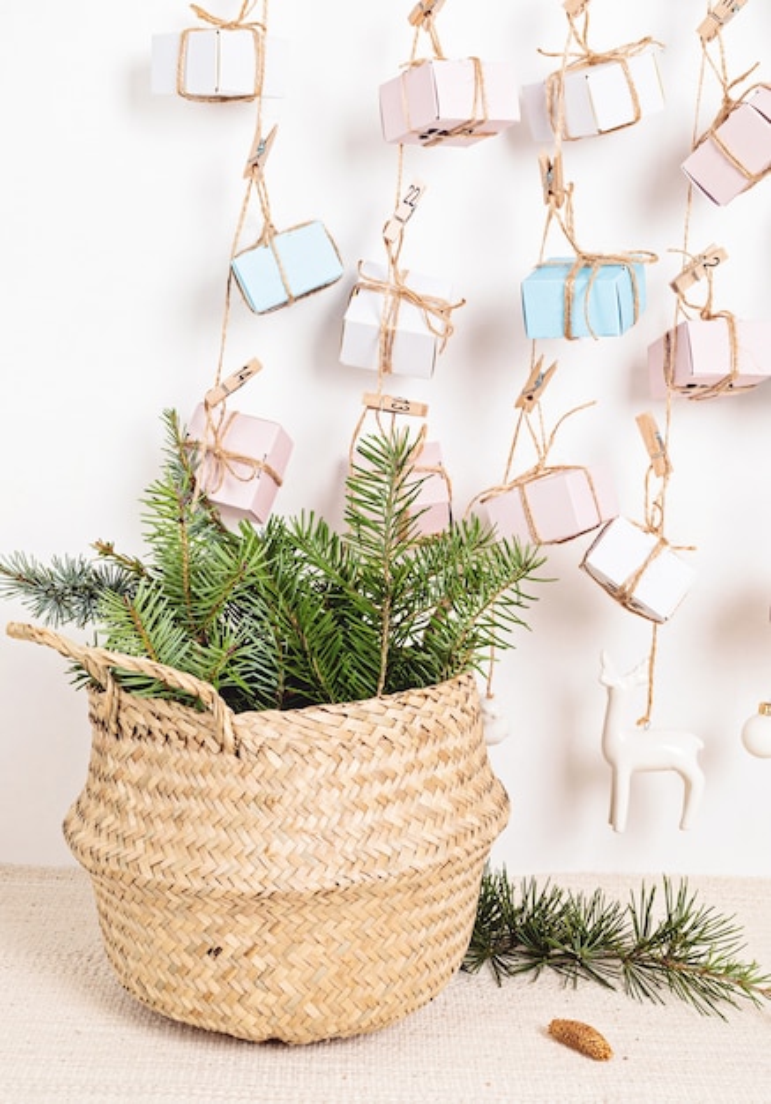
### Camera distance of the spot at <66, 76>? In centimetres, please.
Somewhere near 131.6 cm.

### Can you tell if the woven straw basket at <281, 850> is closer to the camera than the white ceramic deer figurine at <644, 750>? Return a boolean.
True

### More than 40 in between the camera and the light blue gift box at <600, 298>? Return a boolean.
True

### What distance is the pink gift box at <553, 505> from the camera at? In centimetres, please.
The camera is 127.8 cm from the pink gift box at <553, 505>.

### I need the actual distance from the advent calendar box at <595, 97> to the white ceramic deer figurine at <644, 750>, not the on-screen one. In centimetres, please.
My estimate is 41.5 cm.

